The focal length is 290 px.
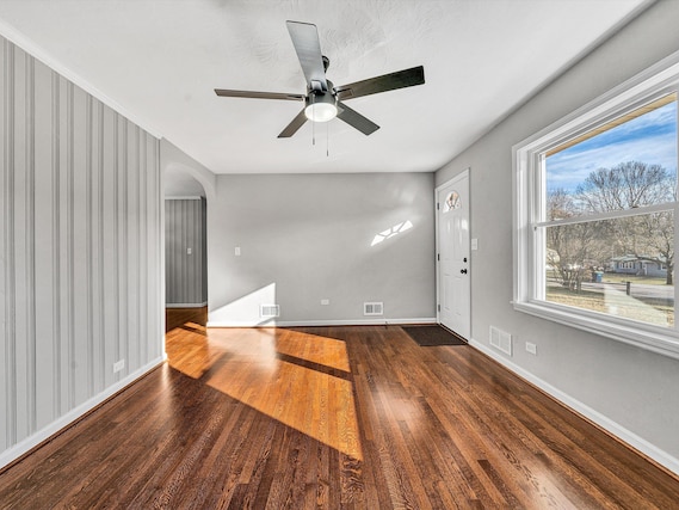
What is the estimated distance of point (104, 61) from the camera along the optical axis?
1.94 m

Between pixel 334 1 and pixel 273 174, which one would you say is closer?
pixel 334 1

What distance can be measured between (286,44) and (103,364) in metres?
2.74

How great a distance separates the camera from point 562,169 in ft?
7.96

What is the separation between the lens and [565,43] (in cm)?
186

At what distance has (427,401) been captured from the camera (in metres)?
2.28

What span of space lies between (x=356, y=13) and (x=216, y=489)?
8.46 ft

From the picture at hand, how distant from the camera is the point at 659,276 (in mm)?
1708

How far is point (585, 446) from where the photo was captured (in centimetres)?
176

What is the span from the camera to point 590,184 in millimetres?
2187

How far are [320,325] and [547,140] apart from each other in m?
3.65

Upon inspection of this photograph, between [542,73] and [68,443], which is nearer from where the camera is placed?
[68,443]

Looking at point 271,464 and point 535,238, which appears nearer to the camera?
point 271,464

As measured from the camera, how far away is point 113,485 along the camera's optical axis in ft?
4.84

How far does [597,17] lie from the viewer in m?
1.66

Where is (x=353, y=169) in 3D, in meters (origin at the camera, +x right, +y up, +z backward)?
(0.21, 1.31, -4.51)

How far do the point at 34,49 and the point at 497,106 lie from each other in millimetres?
3398

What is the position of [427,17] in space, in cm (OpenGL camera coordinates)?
(49, 132, -164)

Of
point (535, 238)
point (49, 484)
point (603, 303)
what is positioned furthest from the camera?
point (535, 238)

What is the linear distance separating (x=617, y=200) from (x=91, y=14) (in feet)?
10.9

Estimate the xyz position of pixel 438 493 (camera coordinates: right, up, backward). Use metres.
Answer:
(0.47, -1.15, -1.42)

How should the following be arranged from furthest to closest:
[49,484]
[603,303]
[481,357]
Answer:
[481,357] > [603,303] > [49,484]

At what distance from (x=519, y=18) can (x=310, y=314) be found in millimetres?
4065
